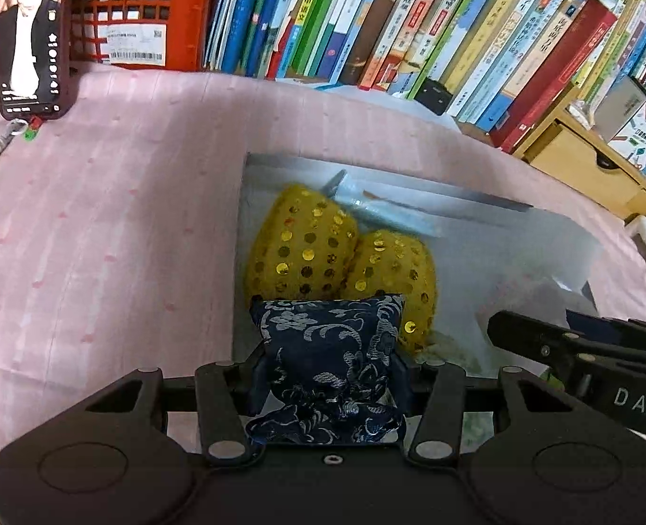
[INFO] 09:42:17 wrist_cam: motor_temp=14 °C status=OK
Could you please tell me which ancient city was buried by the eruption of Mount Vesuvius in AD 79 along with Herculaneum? Pompeii was buried by that eruption along with Herculaneum.
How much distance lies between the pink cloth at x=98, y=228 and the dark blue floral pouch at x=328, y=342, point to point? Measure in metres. Estimated: 0.154 meters.
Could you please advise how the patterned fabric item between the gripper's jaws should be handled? Please hold it with a gentle, even grip so that the fabric isn't crushed or snagged.
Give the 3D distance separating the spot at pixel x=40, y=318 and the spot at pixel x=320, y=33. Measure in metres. About 0.316 meters apart.
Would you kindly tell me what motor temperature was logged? 14 °C
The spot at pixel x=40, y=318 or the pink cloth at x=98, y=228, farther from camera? Probably the pink cloth at x=98, y=228.
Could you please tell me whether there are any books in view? Yes, there are.
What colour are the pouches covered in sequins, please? They are a mustard yellow colour.
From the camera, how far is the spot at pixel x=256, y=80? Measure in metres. 0.282 meters or so.
